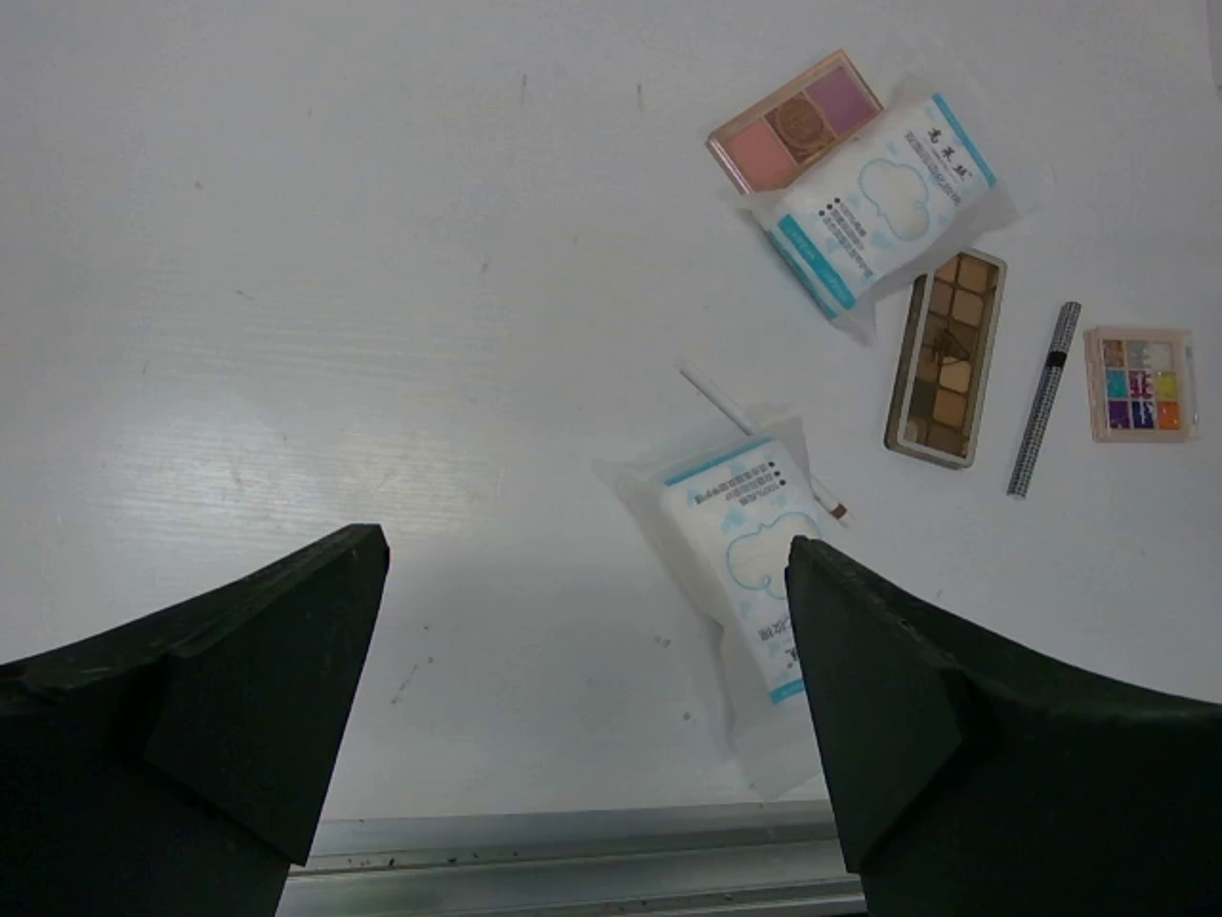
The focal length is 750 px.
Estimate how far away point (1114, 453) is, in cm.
45.7
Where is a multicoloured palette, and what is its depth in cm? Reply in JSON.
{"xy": [1138, 367], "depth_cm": 46.5}
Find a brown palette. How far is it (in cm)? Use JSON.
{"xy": [951, 314], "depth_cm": 43.7}
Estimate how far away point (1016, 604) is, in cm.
43.2
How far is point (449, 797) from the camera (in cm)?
35.3
